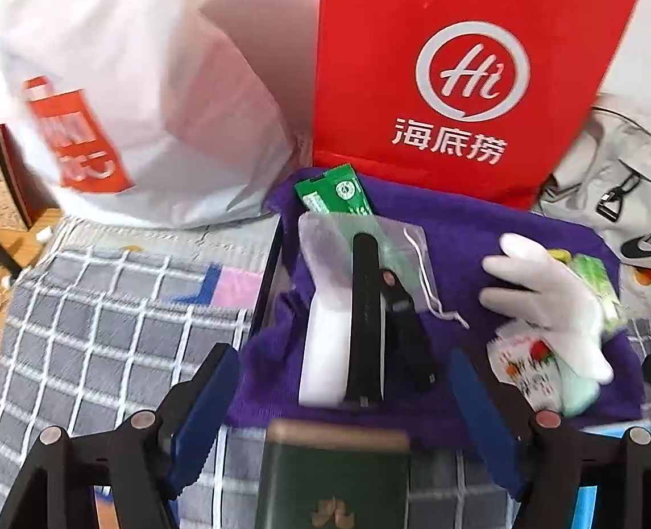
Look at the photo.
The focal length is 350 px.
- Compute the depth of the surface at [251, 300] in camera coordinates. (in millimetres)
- 274 millimetres.
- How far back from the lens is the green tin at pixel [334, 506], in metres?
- 0.147 metres.
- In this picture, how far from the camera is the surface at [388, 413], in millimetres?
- 207 millimetres.
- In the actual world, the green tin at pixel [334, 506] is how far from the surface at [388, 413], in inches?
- 3.0 inches.
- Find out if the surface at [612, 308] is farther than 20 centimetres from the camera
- Yes.
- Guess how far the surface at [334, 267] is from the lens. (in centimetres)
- 24.3 centimetres.
